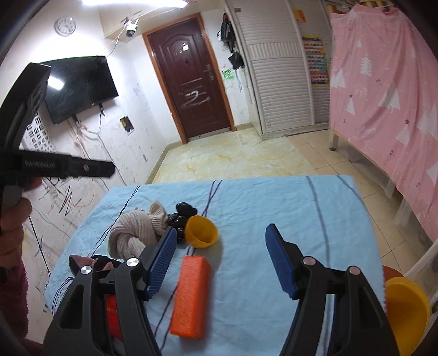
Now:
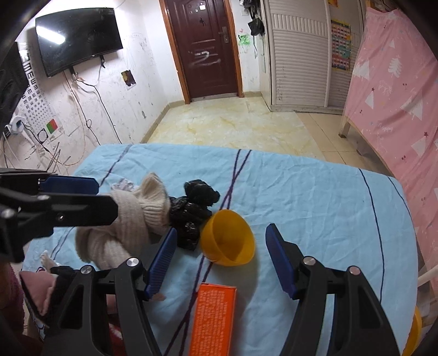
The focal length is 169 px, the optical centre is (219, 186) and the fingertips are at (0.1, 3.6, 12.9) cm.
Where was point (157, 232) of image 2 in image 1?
[160, 233]
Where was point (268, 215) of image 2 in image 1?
[230, 219]
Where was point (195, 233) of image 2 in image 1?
[182, 232]
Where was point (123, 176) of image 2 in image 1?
[136, 207]
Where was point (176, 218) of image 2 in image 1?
[171, 225]
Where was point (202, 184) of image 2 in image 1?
[185, 204]
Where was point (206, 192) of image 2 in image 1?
[188, 209]
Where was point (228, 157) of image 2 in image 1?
[206, 187]
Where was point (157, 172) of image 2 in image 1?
[159, 201]
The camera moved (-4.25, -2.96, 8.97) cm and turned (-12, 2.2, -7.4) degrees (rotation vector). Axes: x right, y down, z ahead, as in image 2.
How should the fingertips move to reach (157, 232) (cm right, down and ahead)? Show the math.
Match in image 1: (160, 233)
Lens distortion: small
Without the rotation = (160, 233) rotated by (12, -2.2, 7.4) degrees = (151, 189)
Parallax in y = 189 - 232 = -43 px
Pixels from centre = 189 - 186 = 3 px
Depth = (focal length * move down - pixels from centre * move ahead) / parallax = (169 * (-2.96) - 3 * 8.97) / (-43) = (-500.24 - 26.91) / (-43) = -527.15 / (-43) = 12.3 cm
Right of the camera: about -4.9 cm
Down from the camera: about 3.6 cm
From the fingertips = (right, down, depth) - fingertips = (-4.9, 3.6, 12.3) - (0.1, 3.6, 12.9) = (-5.0, 0.0, -0.6) cm
Is that point where the fingertips would close? no
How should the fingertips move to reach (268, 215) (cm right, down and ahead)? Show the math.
Match in image 1: (230, 219)
Lens distortion: small
Without the rotation = (230, 219) rotated by (12, -2.2, 7.4) degrees = (221, 184)
Parallax in x = 221 - 268 = -47 px
Pixels from centre = 221 - 219 = 2 px
Depth = (focal length * move right - pixels from centre * move ahead) / parallax = (169 * (-4.25) - 2 * 8.97) / (-47) = (-718.25 - 17.94) / (-47) = -736.19 / (-47) = 15.7 cm
Right of the camera: about 4.8 cm
Down from the camera: about 2.8 cm
From the fingertips = (right, down, depth) - fingertips = (4.8, 2.8, 15.7) - (0.1, 3.6, 12.9) = (4.7, -0.8, 2.8) cm
Is that point where the fingertips would close? no
